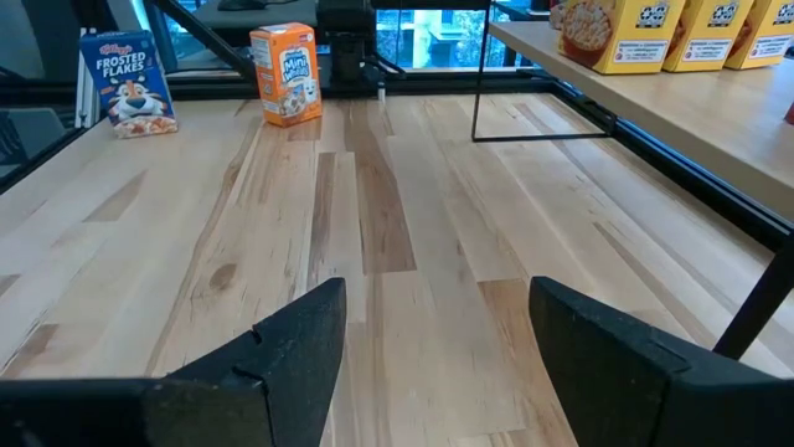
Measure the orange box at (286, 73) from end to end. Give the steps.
Real size ≈ 12.8 cm
Endpoints: (280, 25), (294, 123)
Size in the image = √((294 - 280)² + (123 - 25)²) = 99 px
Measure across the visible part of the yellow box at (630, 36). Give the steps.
Real size ≈ 7.8 cm
Endpoints: (560, 36), (671, 36)
Size in the image = 671 - 560 = 111 px
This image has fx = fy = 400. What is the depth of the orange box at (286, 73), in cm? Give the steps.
Depth = focal length × real size / size in the image = 400 × 12.8 / 99 = 51.7 cm
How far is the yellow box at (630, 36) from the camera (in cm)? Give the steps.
Depth = focal length × real size / size in the image = 400 × 7.8 / 111 = 28.1 cm
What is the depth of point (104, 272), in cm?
31.7
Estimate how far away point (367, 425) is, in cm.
22.1
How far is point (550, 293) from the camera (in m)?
0.092
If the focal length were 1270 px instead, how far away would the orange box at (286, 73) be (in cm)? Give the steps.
Depth = focal length × real size / size in the image = 1270 × 12.8 / 99 = 164.2 cm
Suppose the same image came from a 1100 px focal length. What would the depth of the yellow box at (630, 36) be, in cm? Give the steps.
Depth = focal length × real size / size in the image = 1100 × 7.8 / 111 = 77.3 cm
